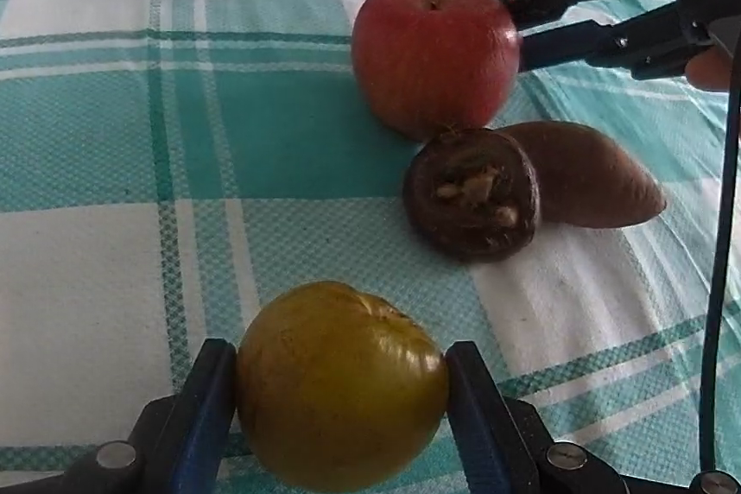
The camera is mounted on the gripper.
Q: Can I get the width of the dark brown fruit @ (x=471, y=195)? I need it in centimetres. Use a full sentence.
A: The physical width of the dark brown fruit @ (x=471, y=195) comes out to 4.6 cm.
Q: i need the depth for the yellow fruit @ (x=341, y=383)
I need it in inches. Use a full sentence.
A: Seen from the camera, the yellow fruit @ (x=341, y=383) lies at a depth of 3.9 in.
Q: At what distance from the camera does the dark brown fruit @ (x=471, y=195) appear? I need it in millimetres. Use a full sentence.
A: The estimated depth of the dark brown fruit @ (x=471, y=195) from the camera is 165 mm.
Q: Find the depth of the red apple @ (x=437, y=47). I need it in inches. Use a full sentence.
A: The range from the camera to the red apple @ (x=437, y=47) is 6.9 in.
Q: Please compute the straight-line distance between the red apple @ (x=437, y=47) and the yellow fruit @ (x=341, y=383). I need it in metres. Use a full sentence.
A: From the red apple @ (x=437, y=47) to the yellow fruit @ (x=341, y=383) it is 0.122 m.
